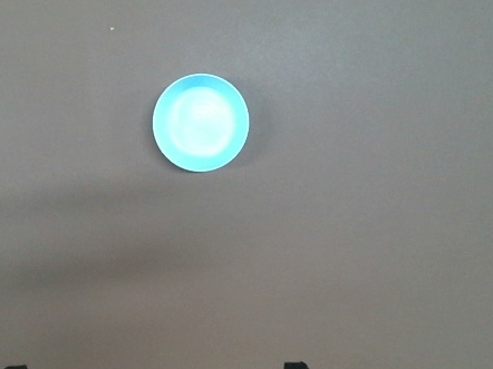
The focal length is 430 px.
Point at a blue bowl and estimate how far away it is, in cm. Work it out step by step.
Position in the image: (201, 122)
Edges: (200, 74), (200, 172)
Span in pixels = 172 − 74 = 98 px
True span ≈ 12.4 cm
Distance from the camera = focal length × true span / span in pixels = 430 × 12.4 / 98 = 54.4 cm
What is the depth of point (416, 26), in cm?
54.5
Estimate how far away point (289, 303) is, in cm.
63.3
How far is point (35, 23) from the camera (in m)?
0.561
